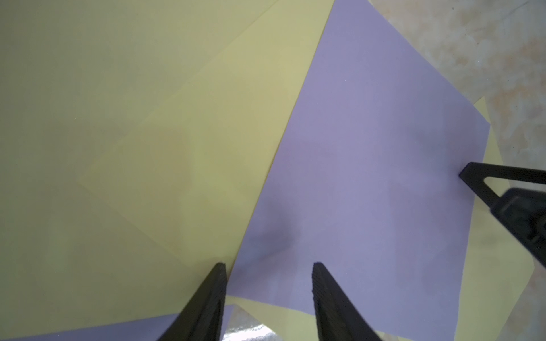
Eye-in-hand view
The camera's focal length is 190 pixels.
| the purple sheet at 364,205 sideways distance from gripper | right 64 mm |
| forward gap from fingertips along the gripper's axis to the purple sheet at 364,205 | 42 mm |
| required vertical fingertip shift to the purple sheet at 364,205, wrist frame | up 8 mm |
